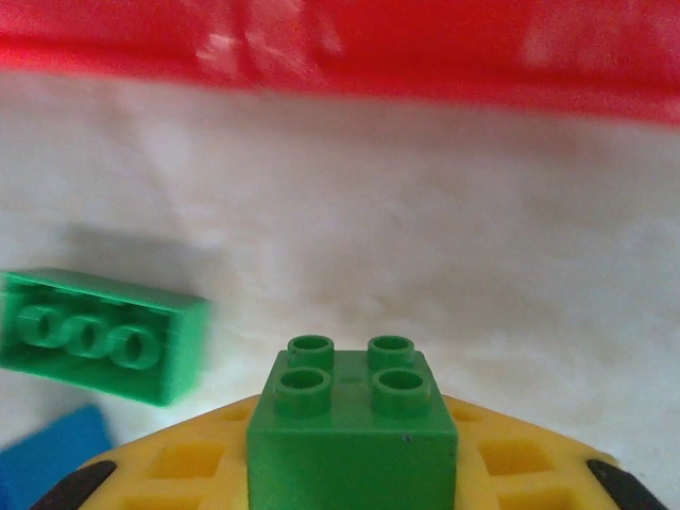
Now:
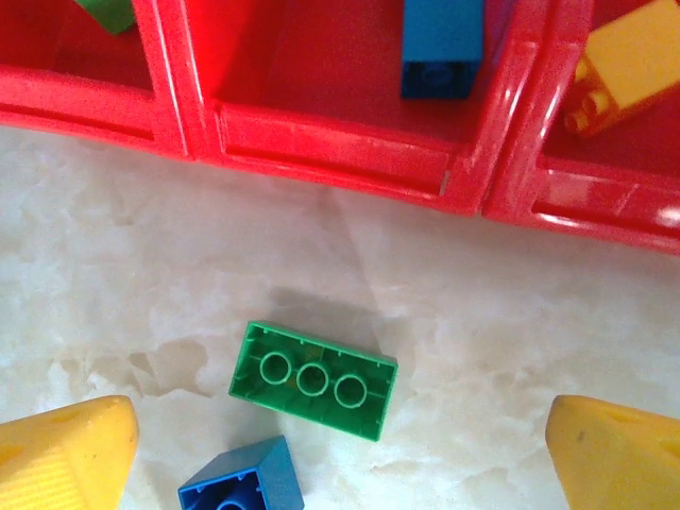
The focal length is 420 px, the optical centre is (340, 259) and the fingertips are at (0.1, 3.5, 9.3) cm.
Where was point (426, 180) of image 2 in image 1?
[170, 43]
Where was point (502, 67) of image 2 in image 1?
out of view
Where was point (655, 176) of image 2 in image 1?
out of view
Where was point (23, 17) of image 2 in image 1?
out of view
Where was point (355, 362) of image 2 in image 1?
[143, 312]
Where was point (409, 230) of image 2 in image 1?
[215, 128]
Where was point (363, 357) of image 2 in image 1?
[147, 305]
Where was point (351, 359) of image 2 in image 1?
[137, 309]
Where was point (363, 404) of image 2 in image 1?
[156, 362]
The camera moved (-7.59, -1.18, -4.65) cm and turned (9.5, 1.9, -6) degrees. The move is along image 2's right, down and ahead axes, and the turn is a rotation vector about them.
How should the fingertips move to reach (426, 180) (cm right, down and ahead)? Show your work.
Match in image 1: (170, 43)
Lens distortion: small
With the camera's turn undone = (170, 43) rotated by (-9.5, -1.9, 6) degrees = (185, 107)
Parallax in x = 185 − 426 = -241 px
Pixels from centre = 185 − 340 = -155 px
Depth = (focal length × move right − pixels from centre × move ahead) / parallax = (420 × (-7.59) − (-155) × (-4.65)) / (-241) = (-3187.8 − 720.75) / (-241) = -3908.55 / (-241) = 16.2 cm
Right of the camera = (x − centre x) × depth / focal length = (426 − 340) × 16.2 / 420 = 3.3 cm
Down from the camera = (y − centre y) × depth / focal length = (180 − 259) × 16.2 / 420 = -3.0 cm
Offset = (right, down, depth) − fingertips = (3.3, -3.0, 16.2) − (0.1, 3.5, 9.3) = (3.2, -6.5, 6.9) cm
Between the fingers? no
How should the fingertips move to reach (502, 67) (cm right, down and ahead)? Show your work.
Match in image 1: out of view, so can't triangulate
Estimated depth ≈ 12.6 cm
Right of the camera = (x − centre x) × depth / focal length = (502 − 340) × 12.6 / 420 = 4.9 cm
Down from the camera = (y − centre y) × depth / focal length = (67 − 259) × 12.6 / 420 = -5.8 cm
Offset = (right, down, depth) − fingertips = (4.9, -5.8, 12.6) − (0.1, 3.5, 9.3) = (4.8, -9.3, 3.3) cm
Between the fingers? no
